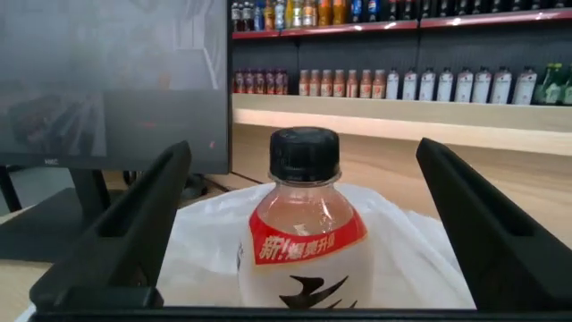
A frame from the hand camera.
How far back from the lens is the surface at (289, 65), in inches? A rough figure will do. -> Approximately 77 in.
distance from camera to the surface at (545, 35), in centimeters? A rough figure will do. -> Its depth is about 151 cm.
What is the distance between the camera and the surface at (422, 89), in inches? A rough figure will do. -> It's roughly 66 in from the lens.
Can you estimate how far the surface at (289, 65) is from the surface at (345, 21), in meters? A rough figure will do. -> About 0.48 m, straight-line.
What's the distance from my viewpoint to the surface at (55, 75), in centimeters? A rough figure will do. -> Somewhere near 38 cm.
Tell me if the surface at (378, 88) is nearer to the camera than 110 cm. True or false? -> False.
